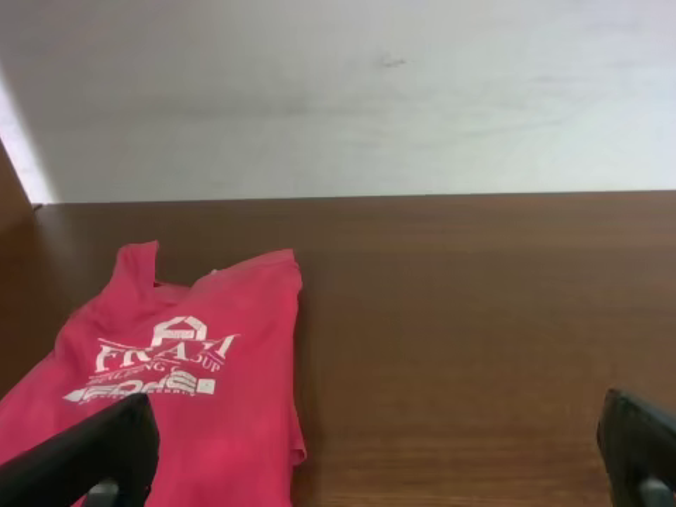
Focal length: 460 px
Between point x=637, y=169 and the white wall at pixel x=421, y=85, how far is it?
Approx. 301 millimeters.
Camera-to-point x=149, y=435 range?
Approx. 97 millimeters.
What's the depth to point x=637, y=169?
Approx. 555 millimeters.
